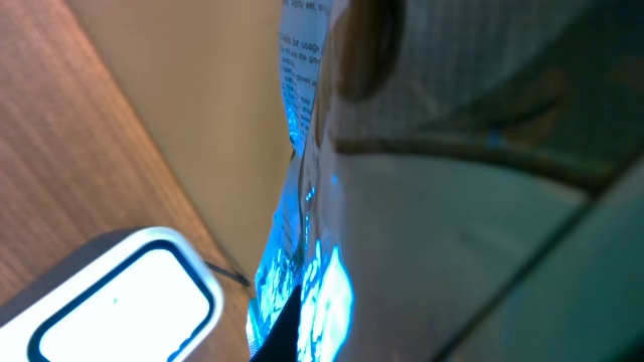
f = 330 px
Q: Camera-to-spot at <200, 281> range in cm?
A: roughly 22.0 cm
Q: Camera-to-spot at <246, 258> range in cm?
A: roughly 36.4 cm
Q: Camera-to-spot at <142, 133> range in cm?
A: roughly 29.6 cm
Q: Camera-to-spot at <27, 169> range in cm?
A: roughly 21.7 cm
Q: Camera-to-spot at <181, 260> range in cm?
A: roughly 21.0 cm
Q: Camera-to-spot at <153, 108> range in cm?
A: roughly 29.0 cm
Q: Give me the depth of the spot at <47, 216>. Use cm.
A: roughly 22.3 cm
